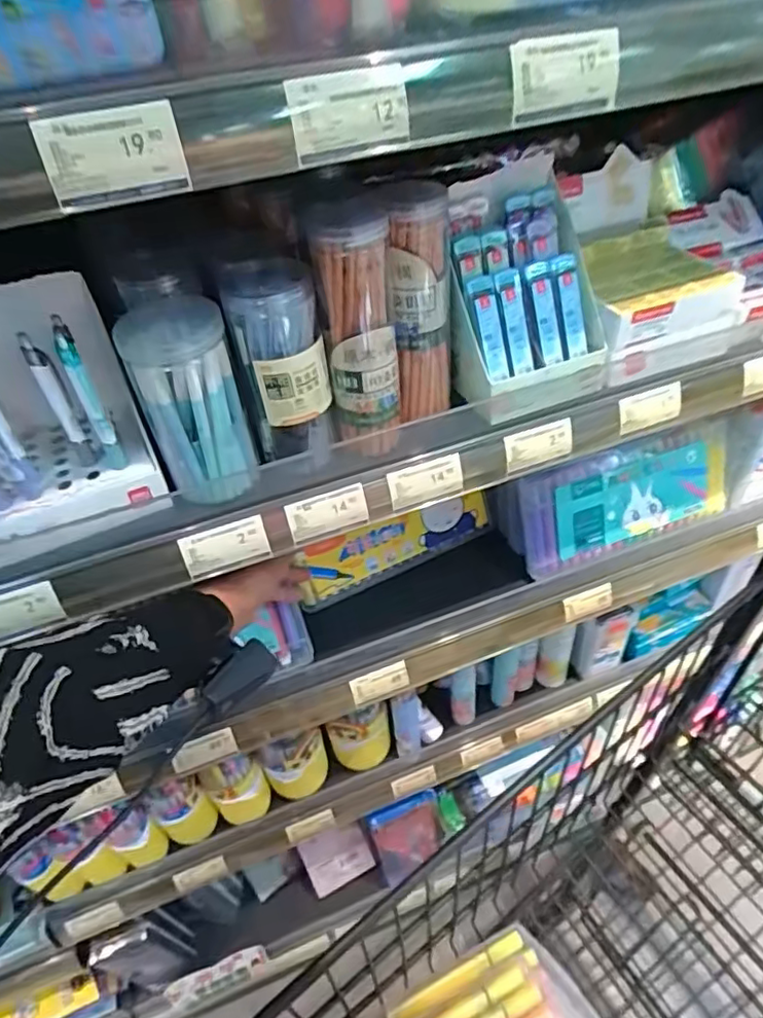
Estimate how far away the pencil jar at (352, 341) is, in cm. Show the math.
Edge pixels: (343, 198), (376, 456)
Physical size ≈ 19.5 cm
Size in the image = sqrt((376 - 343)^2 + (456 - 198)^2) = 260 px
Focal length ≈ 620 px
Distance from the camera = focal length * physical size / size in the image = 620 * 19.5 / 260 = 46.5 cm
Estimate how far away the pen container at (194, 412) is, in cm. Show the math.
Edge pixels: (159, 298), (215, 503)
Physical size ≈ 16.0 cm
Size in the image = sqrt((215 - 159)^2 + (503 - 298)^2) = 213 px
Distance from the camera = focal length * physical size / size in the image = 620 * 16.0 / 213 = 46.6 cm
